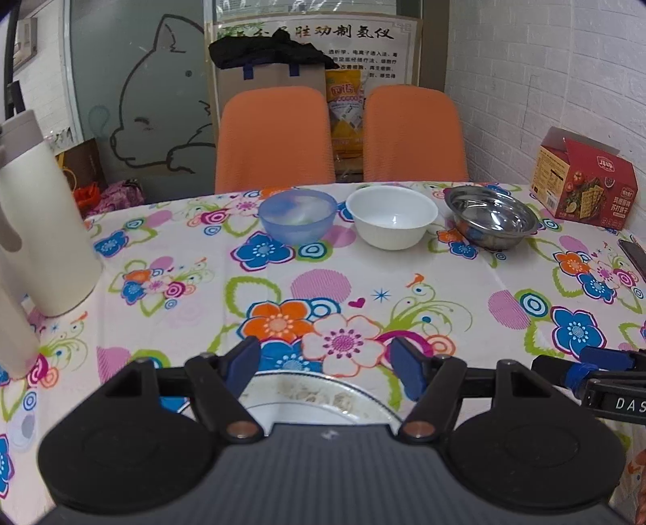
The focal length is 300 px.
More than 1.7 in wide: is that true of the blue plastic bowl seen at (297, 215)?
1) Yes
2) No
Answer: 1
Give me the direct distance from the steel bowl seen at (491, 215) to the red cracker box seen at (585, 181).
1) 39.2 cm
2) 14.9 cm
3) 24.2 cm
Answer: 3
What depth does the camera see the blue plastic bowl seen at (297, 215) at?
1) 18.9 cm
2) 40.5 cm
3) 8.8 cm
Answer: 2
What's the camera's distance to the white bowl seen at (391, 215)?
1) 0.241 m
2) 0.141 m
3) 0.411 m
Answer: 3
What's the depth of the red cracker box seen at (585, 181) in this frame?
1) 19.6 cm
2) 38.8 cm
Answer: 2
